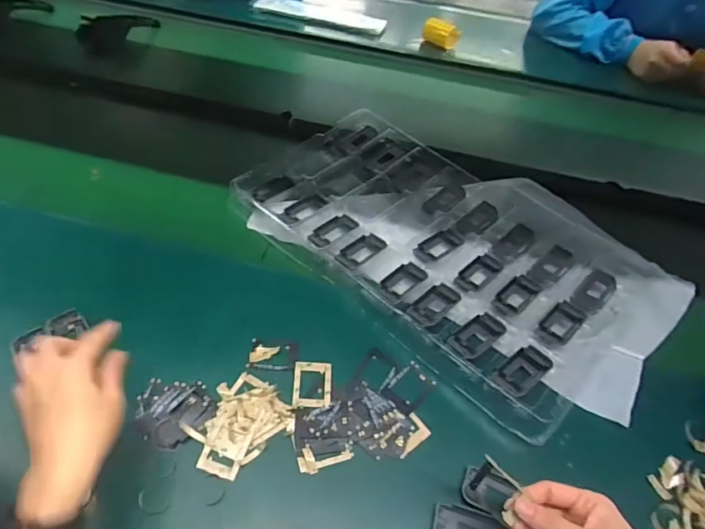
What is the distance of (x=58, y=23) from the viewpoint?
105.1 cm

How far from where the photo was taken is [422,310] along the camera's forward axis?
585 mm

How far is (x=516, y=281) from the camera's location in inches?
25.15

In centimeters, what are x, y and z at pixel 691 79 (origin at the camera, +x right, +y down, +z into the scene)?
(75.4, -41.0, 115.3)

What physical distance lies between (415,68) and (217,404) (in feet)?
3.172

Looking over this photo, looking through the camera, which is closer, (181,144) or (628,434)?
(628,434)

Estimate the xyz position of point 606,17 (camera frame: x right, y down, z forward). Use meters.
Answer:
(0.568, -0.553, 1.153)

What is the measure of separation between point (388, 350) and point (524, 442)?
0.171 meters

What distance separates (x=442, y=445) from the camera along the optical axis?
0.494 metres

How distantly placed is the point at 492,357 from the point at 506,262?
6.44 inches

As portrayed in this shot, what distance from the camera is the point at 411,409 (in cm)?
51.3

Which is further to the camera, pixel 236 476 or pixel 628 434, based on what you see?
pixel 628 434

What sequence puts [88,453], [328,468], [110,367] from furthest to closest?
1. [328,468]
2. [110,367]
3. [88,453]

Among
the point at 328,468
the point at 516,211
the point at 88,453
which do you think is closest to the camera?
the point at 88,453

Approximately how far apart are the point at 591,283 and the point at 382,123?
0.419 metres

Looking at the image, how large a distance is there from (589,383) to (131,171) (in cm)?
70.2

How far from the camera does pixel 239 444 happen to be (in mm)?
464

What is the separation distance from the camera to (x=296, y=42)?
1225 millimetres

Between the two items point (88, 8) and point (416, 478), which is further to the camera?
point (88, 8)

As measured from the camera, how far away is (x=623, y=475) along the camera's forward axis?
0.484m

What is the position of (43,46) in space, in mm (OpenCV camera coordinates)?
(-686, -484, 1060)

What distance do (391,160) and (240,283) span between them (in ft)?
1.041

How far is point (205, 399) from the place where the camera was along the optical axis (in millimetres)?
492
